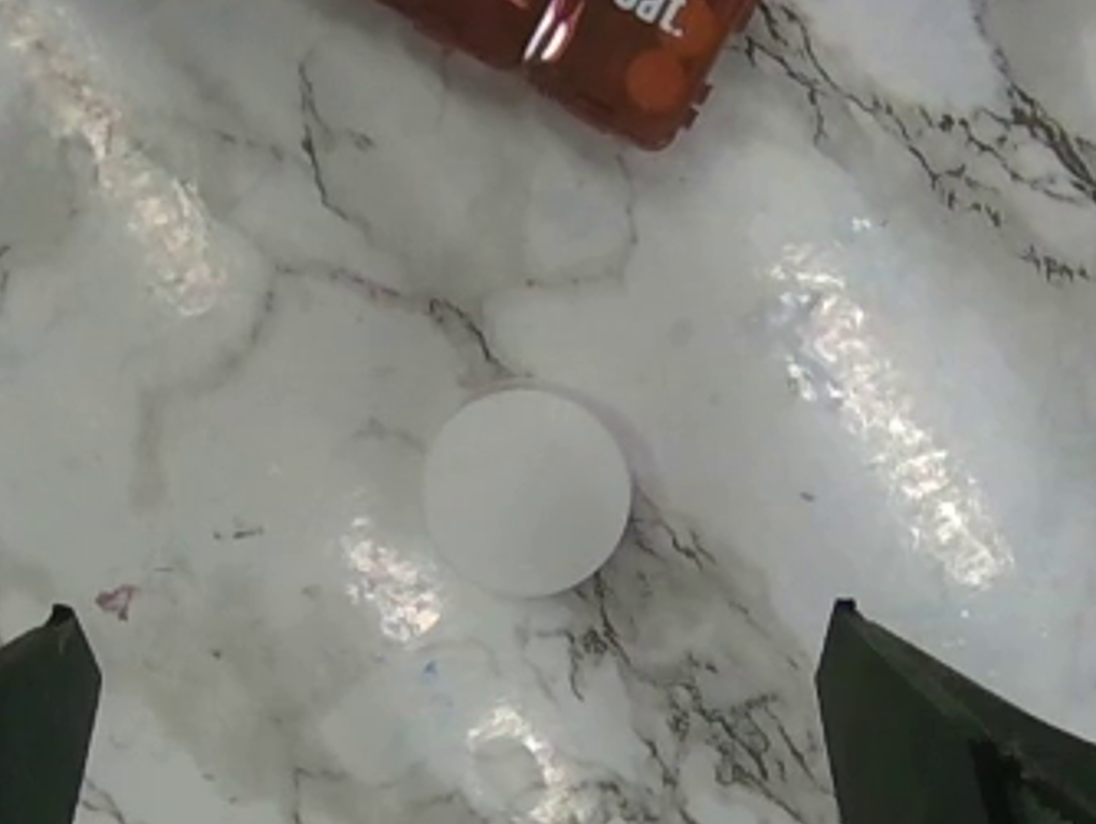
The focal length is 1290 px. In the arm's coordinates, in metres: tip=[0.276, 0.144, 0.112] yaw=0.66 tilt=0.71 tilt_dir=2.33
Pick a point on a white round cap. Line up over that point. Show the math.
White round cap: at (526, 490)
Where the gripper would land: (513, 513)
Offset right in the image ≈ 0.002 m
Offset up in the image ≈ 0.004 m
Image right, in the arm's axes = (cos(yaw), sin(yaw)) = (cos(0.66), sin(0.66)) = (0.790, 0.613)
Image up, in the arm's axes = (-sin(yaw), cos(yaw)) = (-0.613, 0.790)
Move = offset right · image right + offset up · image up = 0.002 · (0.790, 0.613) + 0.004 · (-0.613, 0.790) = (-0.001, 0.004) m
Goal = tip + move = (0.276, 0.144) + (-0.001, 0.004) = (0.275, 0.148) m
Length of the move = √((-0.001)² + 0.004²) = 0.004 m
Lined up before moving (within 0.02 m)? 0.004 < 0.02, so yes
